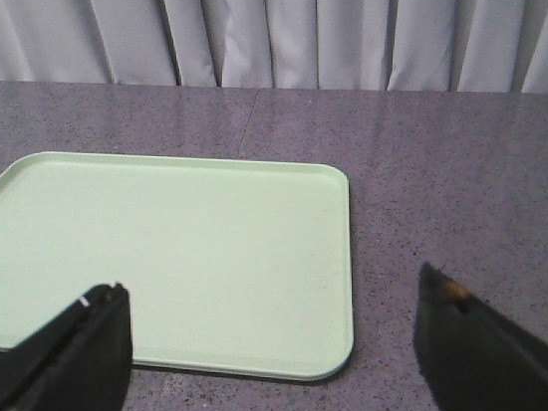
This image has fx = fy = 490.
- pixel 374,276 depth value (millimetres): 417
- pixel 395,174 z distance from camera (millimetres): 543
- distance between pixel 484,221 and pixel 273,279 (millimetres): 216
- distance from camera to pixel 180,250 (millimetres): 437
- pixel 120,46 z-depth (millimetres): 724
